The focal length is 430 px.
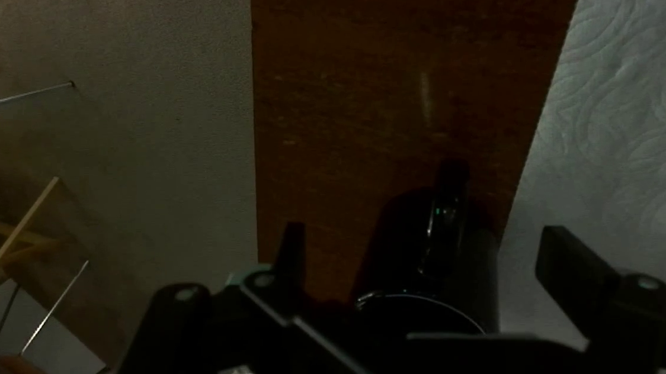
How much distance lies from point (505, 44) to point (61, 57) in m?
1.42

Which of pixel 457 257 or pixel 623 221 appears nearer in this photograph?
pixel 457 257

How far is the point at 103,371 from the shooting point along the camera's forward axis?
220.2cm

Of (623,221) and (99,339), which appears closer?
(623,221)

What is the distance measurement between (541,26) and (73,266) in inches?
81.14

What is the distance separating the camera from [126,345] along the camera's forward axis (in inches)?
82.00

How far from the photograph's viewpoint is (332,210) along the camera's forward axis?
31.1 cm

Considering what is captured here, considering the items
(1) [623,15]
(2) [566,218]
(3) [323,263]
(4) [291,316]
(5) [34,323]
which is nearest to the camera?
(4) [291,316]

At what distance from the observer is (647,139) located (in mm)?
224

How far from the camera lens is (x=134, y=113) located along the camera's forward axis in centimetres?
132.0

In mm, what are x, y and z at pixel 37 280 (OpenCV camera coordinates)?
(-1341, 427, 1988)

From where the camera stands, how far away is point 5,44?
1322 mm

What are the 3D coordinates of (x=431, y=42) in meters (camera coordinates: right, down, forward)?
(0.052, -0.076, 0.230)

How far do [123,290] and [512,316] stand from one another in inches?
73.17

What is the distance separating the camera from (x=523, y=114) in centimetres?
23.7

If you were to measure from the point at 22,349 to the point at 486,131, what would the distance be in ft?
7.99

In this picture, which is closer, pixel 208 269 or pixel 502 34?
pixel 502 34

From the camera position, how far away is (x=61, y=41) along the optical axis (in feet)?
4.13

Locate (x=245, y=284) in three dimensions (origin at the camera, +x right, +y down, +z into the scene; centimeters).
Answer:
(-2.3, 2.5, 11.3)

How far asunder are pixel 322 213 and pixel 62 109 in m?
1.40

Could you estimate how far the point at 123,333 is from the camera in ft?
6.66

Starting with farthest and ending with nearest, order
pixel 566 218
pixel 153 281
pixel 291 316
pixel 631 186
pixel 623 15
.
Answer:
pixel 153 281, pixel 566 218, pixel 631 186, pixel 623 15, pixel 291 316

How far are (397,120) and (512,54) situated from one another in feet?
0.23
